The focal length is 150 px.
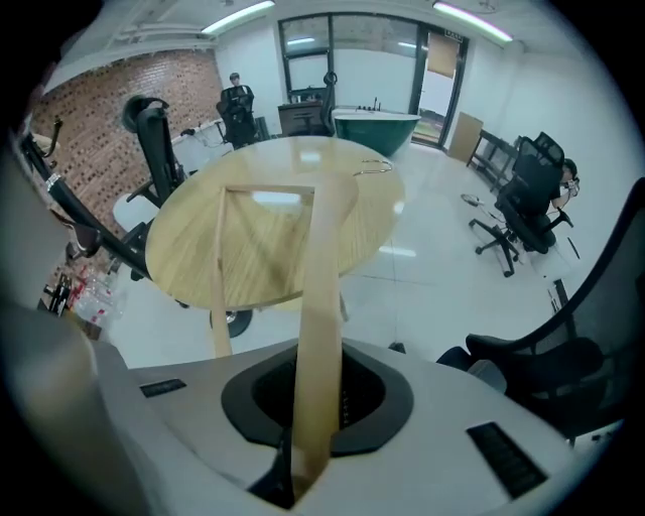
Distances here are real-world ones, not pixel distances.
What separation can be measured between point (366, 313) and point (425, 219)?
1288 millimetres

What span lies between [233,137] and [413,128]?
2999mm

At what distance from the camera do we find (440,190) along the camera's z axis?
183.4 cm

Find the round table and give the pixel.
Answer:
(378, 217)

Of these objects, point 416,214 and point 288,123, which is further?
point 288,123

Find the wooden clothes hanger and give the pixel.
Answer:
(319,293)

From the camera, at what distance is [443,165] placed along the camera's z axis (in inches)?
93.85

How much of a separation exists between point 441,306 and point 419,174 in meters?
2.119

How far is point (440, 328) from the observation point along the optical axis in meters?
0.912

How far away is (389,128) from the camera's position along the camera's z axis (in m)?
1.838

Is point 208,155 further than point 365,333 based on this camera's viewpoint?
Yes

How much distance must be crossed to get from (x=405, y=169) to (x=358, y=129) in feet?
3.318

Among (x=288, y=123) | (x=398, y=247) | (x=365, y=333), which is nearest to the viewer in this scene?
(x=365, y=333)

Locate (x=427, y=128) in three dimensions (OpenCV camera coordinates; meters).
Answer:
(2.736, -3.232, 2.772)

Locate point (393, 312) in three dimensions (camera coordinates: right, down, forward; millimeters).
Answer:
(522, 422, 1004)

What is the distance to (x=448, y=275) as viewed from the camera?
1.131 meters

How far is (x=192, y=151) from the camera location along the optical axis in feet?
6.318

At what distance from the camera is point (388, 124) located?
5.843 feet

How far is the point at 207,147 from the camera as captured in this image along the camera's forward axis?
2155mm
